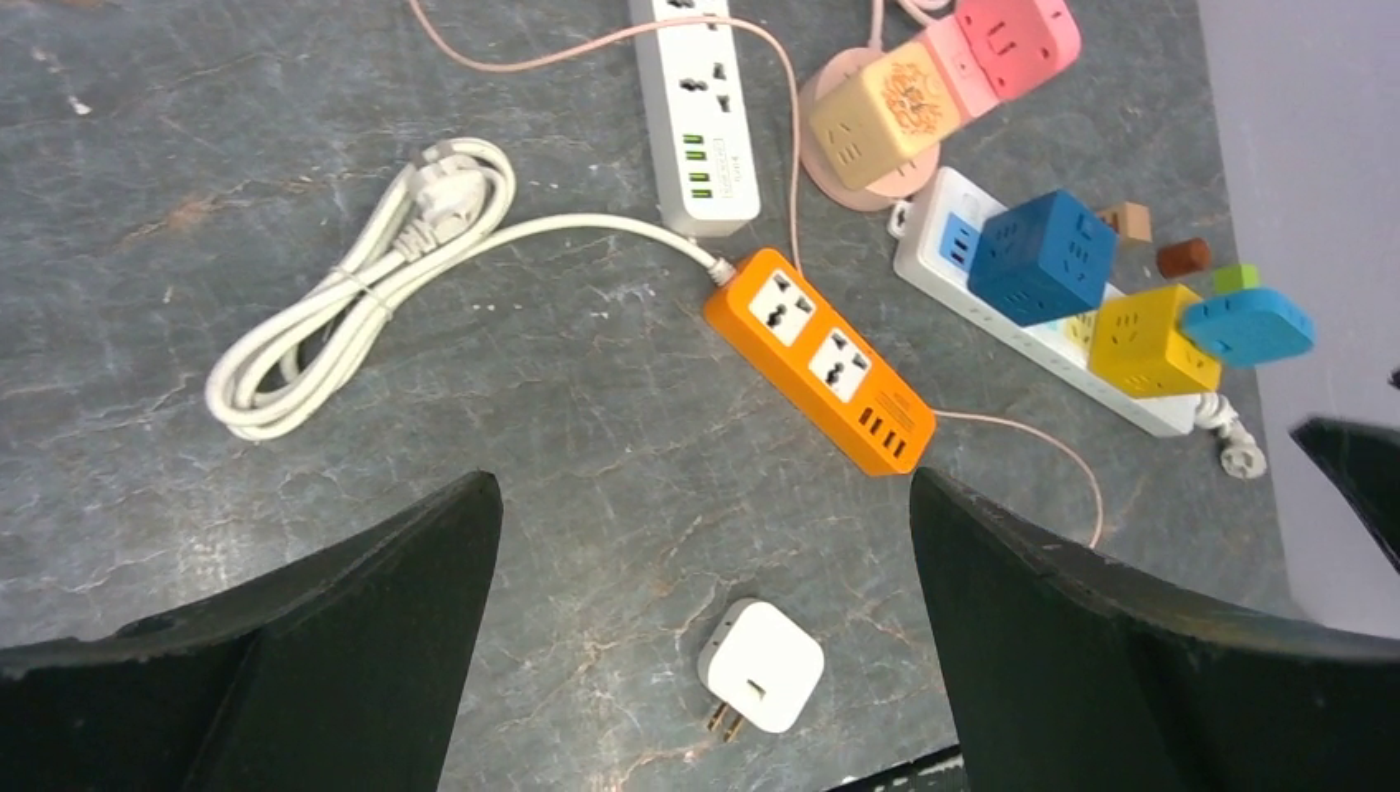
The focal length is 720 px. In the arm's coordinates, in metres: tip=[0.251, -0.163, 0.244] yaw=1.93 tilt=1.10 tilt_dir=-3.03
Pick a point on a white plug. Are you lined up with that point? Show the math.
White plug: at (760, 655)
Where the gripper would land, going straight down: (503, 504)
Gap right in the image ≈ 0.139 m
Gap up in the image ≈ -0.082 m
Image right, in the arm's axes = (cos(yaw), sin(yaw)) = (cos(1.93), sin(1.93)) = (-0.352, 0.936)
Image up, in the arm's axes = (-sin(yaw), cos(yaw)) = (-0.936, -0.352)
Move = gap right × image right + gap up × image up = 0.139 × (-0.352, 0.936) + (-0.082) × (-0.936, -0.352) = (0.028, 0.159) m
Goal = tip + move = (0.251, -0.163) + (0.028, 0.159) = (0.279, -0.004) m
Distance to move = √(0.028² + 0.159²) = 0.161 m
Lined up (within 0.02 m)? 0.161 ≥ 0.02, so no
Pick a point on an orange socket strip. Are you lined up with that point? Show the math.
Orange socket strip: at (770, 314)
Where the gripper would land, going straight down: (503, 504)
Gap right in the image ≈ 0.139 m
Gap up in the image ≈ 0.107 m
Image right, in the arm's axes = (cos(yaw), sin(yaw)) = (cos(1.93), sin(1.93)) = (-0.352, 0.936)
Image up, in the arm's axes = (-sin(yaw), cos(yaw)) = (-0.936, -0.352)
Move = gap right × image right + gap up × image up = 0.139 × (-0.352, 0.936) + 0.107 × (-0.936, -0.352) = (-0.149, 0.092) m
Goal = tip + move = (0.251, -0.163) + (-0.149, 0.092) = (0.102, -0.071) m
Distance to move = √((-0.149)² + 0.092²) = 0.175 m
Lined up (within 0.02 m)? 0.175 ≥ 0.02, so no
